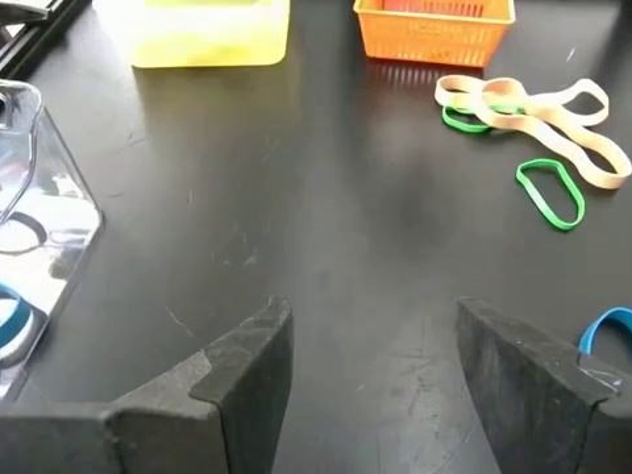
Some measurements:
hmm, the orange basket @ (447, 32)... left of my hand or right?
Right
Along the direction of approach, how far does the orange basket @ (447, 32) lie ahead of the tips, in inches? No need to be exact.
14 inches
Per the end effector's camera, does it need to go up or down to point at the orange basket @ (447, 32)?
Up
